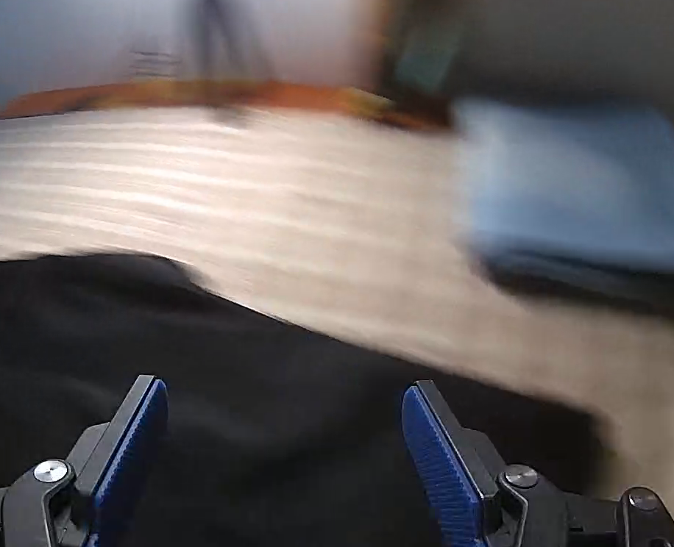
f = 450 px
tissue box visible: NO
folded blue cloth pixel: (593, 204)
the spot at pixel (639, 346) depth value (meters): 0.261
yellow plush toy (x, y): Not visible
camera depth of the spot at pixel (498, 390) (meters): 0.242
